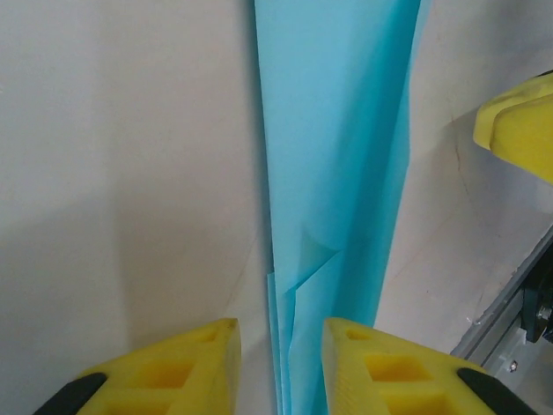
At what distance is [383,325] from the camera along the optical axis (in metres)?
0.148

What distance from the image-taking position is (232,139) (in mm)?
85

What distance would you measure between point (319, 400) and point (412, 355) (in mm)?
72

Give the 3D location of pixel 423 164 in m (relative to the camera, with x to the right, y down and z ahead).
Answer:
(0.059, -0.017, 0.139)

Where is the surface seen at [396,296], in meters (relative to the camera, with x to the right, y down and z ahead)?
(0.052, 0.038, 0.150)

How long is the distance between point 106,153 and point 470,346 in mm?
245

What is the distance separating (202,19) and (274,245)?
0.059 meters

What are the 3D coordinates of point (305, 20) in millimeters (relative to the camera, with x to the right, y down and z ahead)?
(8, -48, 89)

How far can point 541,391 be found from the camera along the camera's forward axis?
0.402 m

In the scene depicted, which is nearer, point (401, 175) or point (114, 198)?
point (114, 198)

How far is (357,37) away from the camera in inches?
3.99

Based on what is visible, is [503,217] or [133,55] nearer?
[133,55]

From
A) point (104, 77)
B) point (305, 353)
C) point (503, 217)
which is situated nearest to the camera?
point (104, 77)

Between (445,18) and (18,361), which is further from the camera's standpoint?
(445,18)

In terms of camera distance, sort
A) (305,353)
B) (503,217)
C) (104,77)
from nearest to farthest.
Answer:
(104,77) < (305,353) < (503,217)

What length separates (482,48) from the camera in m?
0.148

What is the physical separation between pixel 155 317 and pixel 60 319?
0.066 ft

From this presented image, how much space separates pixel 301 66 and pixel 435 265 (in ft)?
0.397

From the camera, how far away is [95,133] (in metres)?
0.066

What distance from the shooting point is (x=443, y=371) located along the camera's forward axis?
6.3cm

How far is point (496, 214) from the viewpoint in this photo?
7.82 inches

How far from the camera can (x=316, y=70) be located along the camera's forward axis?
95 mm

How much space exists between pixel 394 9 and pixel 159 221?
9.6cm
